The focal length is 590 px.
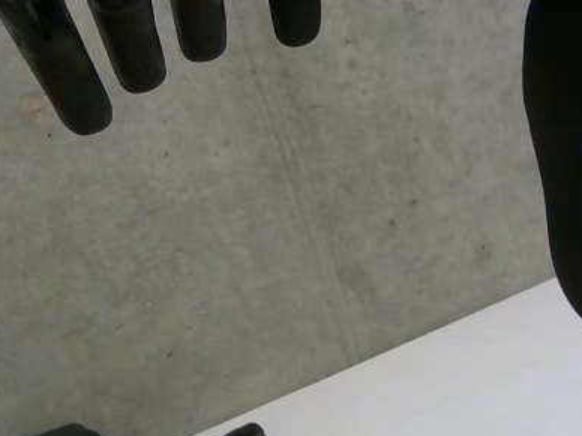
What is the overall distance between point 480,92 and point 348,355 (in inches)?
15.04

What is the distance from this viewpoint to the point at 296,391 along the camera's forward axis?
0.715 metres

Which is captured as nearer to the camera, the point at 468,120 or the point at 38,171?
the point at 38,171

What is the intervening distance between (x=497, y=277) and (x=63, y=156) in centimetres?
56.2

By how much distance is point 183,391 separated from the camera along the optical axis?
684 mm

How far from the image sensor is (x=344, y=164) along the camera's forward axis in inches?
28.46

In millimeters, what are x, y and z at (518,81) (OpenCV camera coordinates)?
(303, -182, 778)

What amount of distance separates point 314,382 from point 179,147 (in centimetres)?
32.7

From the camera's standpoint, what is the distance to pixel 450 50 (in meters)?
0.752

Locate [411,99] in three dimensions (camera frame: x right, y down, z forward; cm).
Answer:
(15.2, -14.9, 74.2)

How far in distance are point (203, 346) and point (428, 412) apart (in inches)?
10.72

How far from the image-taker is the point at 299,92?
70.4cm

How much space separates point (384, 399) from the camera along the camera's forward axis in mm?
609

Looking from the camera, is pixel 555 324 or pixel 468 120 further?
pixel 468 120

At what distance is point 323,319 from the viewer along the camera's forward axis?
0.724 metres

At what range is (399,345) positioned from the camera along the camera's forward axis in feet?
2.445

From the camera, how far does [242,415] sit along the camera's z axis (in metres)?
0.696

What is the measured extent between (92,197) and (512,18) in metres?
0.576

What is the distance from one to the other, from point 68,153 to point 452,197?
468 millimetres

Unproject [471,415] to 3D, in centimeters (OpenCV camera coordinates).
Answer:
(16.2, 17.8, 51.9)

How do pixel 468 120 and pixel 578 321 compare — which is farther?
pixel 468 120
